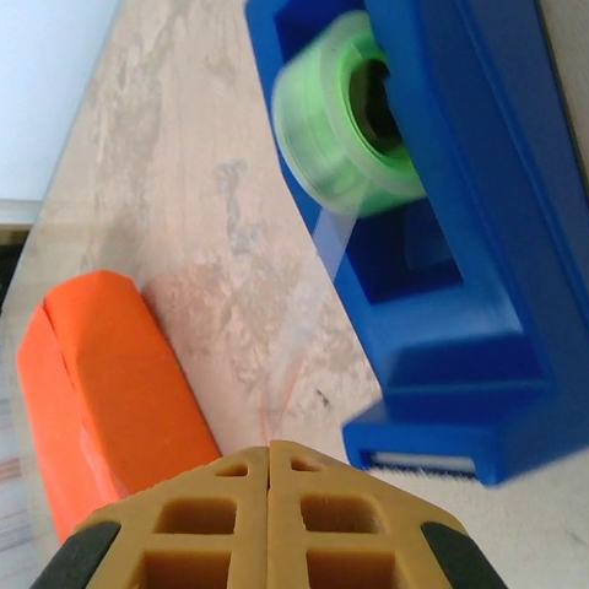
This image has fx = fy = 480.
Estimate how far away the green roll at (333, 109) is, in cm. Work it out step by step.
Physical size ≈ 4.3 cm
Edge pixels: (314, 41), (364, 215)
Size in the image = √((364 − 314)² + (215 − 41)²) = 181 px
Distance = focal length × physical size ÷ size in the image = 480 × 4.3 ÷ 181 = 11.4 cm
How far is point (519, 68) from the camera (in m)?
0.123
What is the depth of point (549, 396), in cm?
10.9
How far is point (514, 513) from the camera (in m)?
0.163
